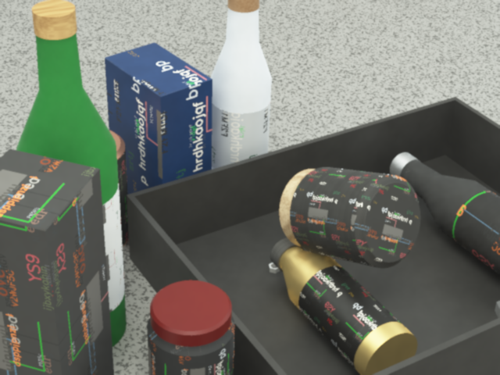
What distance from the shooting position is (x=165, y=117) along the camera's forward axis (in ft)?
2.810

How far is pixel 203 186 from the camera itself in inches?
35.59

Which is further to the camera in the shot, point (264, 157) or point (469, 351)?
point (264, 157)

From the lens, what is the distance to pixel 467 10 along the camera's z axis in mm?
1427

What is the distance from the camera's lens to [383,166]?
1.030 meters

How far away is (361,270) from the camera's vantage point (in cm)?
90.0

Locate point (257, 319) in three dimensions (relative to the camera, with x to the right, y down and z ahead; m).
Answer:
(0.007, 0.118, 0.839)

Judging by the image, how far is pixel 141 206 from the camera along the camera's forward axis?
85.2cm

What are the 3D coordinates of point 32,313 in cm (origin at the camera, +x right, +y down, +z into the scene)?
(-14.6, 8.5, 63.1)

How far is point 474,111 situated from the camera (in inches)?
40.04

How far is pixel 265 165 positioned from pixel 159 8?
543mm

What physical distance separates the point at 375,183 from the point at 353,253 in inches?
2.40

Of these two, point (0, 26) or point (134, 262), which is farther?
point (0, 26)

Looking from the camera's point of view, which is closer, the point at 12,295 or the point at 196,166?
the point at 12,295

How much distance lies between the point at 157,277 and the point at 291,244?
126 millimetres

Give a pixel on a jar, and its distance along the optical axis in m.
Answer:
(191, 330), 0.665 m

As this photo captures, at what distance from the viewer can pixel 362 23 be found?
137.5 centimetres

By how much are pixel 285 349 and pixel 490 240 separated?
219 mm
